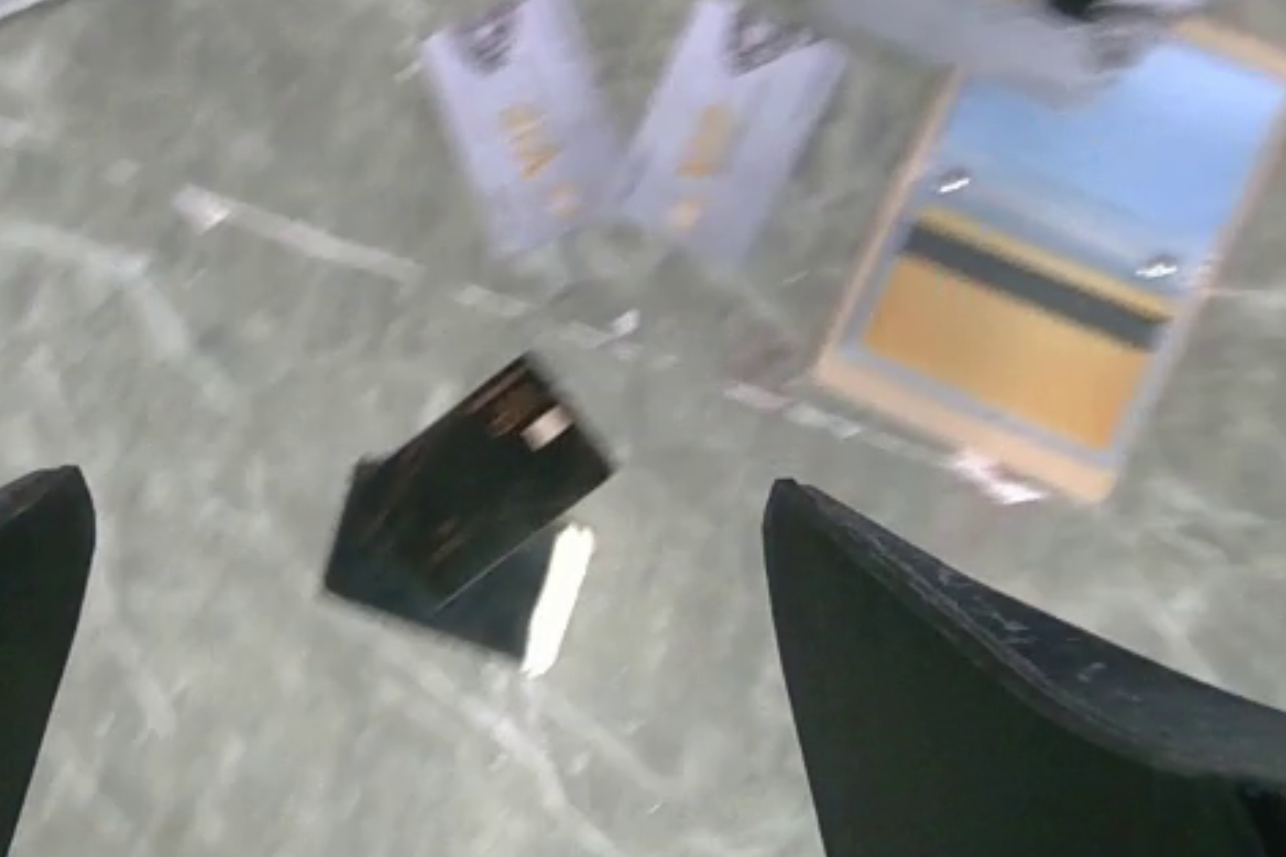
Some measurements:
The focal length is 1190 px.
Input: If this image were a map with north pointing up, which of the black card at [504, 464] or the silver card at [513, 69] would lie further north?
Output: the silver card
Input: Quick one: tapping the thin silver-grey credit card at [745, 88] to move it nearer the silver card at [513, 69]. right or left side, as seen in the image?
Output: right
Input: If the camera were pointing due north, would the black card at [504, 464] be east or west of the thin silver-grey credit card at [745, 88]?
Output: west
